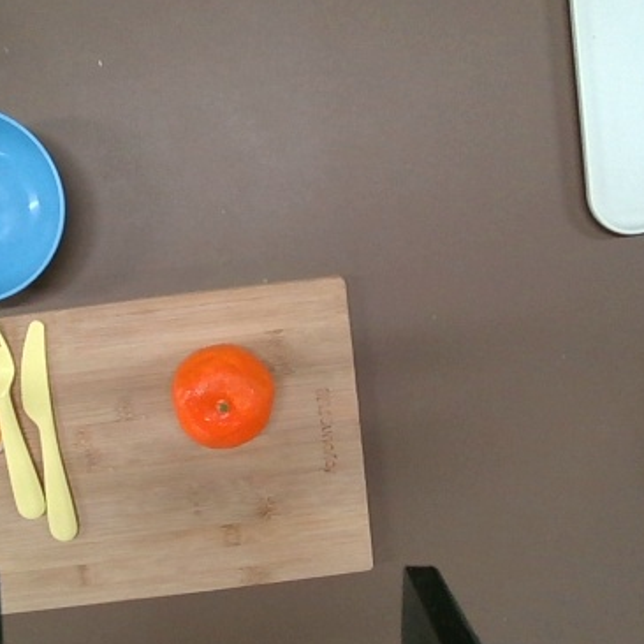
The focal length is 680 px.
**Question:** Pushing it toward the image centre, which direction does the cutting board at pixel (180, 518) go: left or right?
**Answer:** right

**Question:** If this photo were cropped to just its left half, would most of the cutting board at pixel (180, 518) survive the crop?
**Answer:** yes

